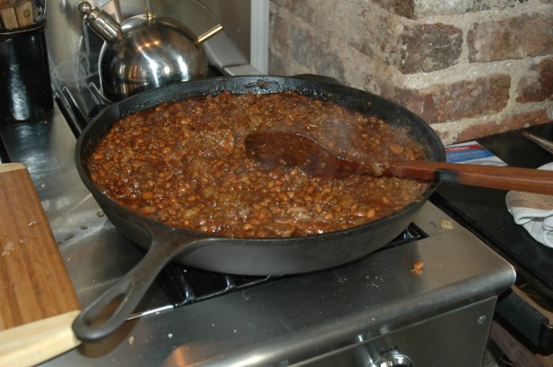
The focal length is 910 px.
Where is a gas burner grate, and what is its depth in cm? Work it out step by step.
Location: (222, 283)
Edge pixels: (165, 291), (424, 235)
Size in pixels = √((424 − 165)² + (291 − 235)²) = 265 px
Physical size ≈ 29.2 cm
Depth = focal length × physical size / size in pixels = 910 × 29.2 / 265 = 100.3 cm
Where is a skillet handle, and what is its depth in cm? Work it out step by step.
Location: (128, 290)
Edge pixels: (78, 338), (193, 237)
Size in pixels = √((193 − 78)² + (338 − 237)²) = 153 px
Physical size ≈ 14.0 cm
Depth = focal length × physical size / size in pixels = 910 × 14.0 / 153 = 83.3 cm
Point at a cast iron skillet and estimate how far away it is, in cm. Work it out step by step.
Location: (230, 246)
Edge pixels: (73, 325), (438, 138)
Size in pixels = √((438 − 73)² + (325 − 138)²) = 410 px
Physical size ≈ 41.8 cm
Depth = focal length × physical size / size in pixels = 910 × 41.8 / 410 = 92.8 cm
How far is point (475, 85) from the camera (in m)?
1.36
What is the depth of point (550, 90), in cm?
145.1
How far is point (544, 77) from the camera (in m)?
1.43
